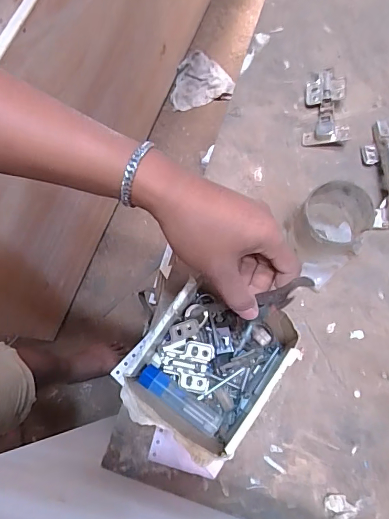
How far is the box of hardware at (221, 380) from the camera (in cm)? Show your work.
Endpoints: (298, 278), (192, 442)
Physical size: about 20.0 cm
Apparent size = sqrt((298 - 192)^2 + (442 - 278)^2) = 195 px
Focal length: about 390 px
Distance = focal length * physical size / apparent size = 390 * 20.0 / 195 = 40.0 cm
